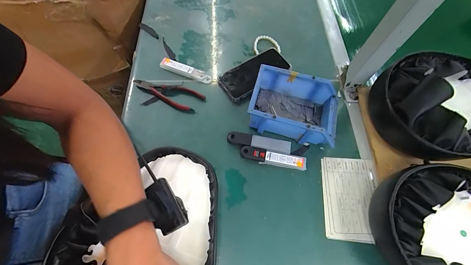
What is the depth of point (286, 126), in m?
0.407
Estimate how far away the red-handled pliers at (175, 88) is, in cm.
48.3
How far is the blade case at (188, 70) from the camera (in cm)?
50.9
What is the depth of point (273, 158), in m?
0.423
